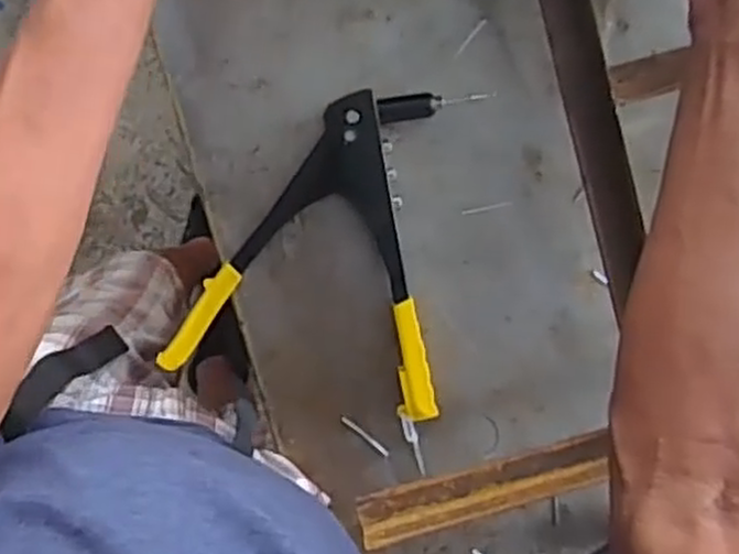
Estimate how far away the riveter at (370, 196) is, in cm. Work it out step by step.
Endpoints: (406, 93), (406, 423)
Real size ≈ 23.5 cm
Size in the image = 423 − 93 = 330 px
Focal length ≈ 820 px
Distance from the camera = focal length × real size / size in the image = 820 × 23.5 / 330 = 58.4 cm
